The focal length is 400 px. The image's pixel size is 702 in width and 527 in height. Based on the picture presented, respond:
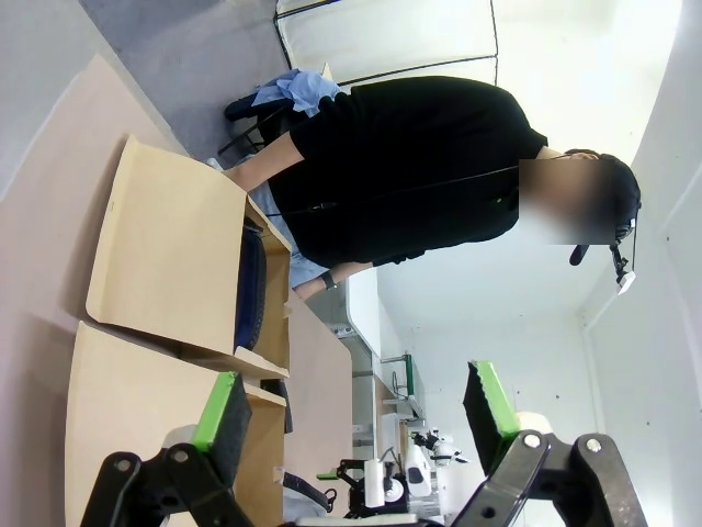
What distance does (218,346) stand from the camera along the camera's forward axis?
1.455ft

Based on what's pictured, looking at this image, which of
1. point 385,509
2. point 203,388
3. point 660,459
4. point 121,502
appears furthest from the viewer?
point 660,459

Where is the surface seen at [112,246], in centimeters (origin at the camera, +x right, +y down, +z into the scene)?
(-26.7, -2.6, 39.0)

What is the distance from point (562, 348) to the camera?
3.29m

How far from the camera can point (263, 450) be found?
560mm

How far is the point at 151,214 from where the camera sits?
42.9 cm

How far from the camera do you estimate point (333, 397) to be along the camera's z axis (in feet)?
3.59

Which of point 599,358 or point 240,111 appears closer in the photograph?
point 240,111

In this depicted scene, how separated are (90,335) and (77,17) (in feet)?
1.23

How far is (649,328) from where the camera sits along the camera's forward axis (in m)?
2.20

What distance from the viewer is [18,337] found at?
25.1 centimetres

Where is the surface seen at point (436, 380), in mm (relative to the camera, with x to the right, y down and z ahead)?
(801, 1046, 3597)

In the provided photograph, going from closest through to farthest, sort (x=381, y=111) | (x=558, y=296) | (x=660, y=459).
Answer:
(x=381, y=111) → (x=660, y=459) → (x=558, y=296)

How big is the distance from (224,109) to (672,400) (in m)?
3.24

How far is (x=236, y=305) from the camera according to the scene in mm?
534

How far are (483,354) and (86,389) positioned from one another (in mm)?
3673

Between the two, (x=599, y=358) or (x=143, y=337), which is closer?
(x=143, y=337)

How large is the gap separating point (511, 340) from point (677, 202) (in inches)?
80.03

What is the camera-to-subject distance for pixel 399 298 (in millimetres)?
3704

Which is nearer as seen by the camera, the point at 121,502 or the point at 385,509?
the point at 121,502

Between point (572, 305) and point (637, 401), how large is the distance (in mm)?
1340

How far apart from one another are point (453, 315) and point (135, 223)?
3.62 metres

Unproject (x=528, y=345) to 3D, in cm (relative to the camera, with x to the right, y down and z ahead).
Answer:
(165.9, 71.1, 343.4)
